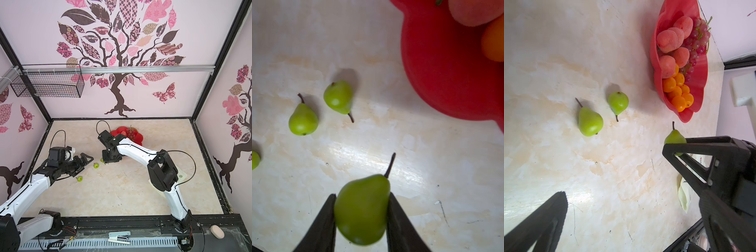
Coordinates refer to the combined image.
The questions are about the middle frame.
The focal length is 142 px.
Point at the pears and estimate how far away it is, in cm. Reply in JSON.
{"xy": [303, 120], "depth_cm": 15.8}
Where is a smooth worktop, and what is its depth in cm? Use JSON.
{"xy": [361, 152], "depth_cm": 17.7}
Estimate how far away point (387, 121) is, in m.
0.160
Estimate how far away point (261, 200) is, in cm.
24.5
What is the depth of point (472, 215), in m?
0.161
